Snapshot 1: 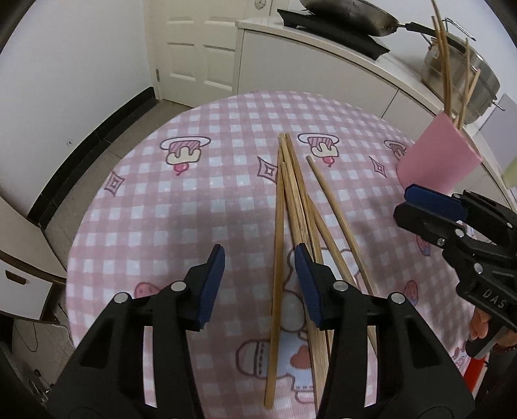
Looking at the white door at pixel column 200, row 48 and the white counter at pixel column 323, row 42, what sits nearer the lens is the white counter.
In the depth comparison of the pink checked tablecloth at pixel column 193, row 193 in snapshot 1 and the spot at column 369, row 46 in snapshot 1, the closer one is the pink checked tablecloth at pixel column 193, row 193 in snapshot 1.
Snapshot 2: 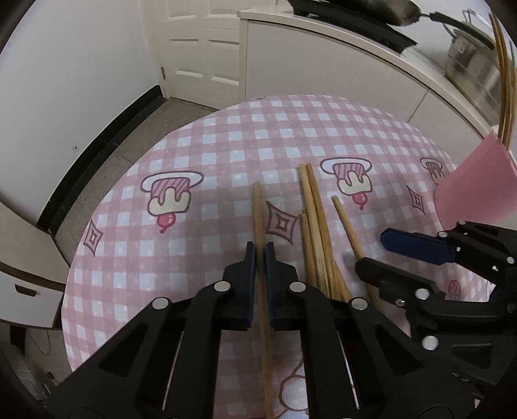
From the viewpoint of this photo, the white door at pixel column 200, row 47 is 856 millimeters away.
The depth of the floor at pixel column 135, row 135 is 1106 millimeters.
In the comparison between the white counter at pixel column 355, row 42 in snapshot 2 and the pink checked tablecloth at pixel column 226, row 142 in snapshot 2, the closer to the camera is the pink checked tablecloth.
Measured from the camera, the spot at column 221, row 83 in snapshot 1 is 1045 millimeters away.
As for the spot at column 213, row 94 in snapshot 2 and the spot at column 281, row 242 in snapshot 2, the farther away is the spot at column 213, row 94 in snapshot 2.
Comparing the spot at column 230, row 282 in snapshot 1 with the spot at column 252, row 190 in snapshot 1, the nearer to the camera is the spot at column 230, row 282 in snapshot 1.
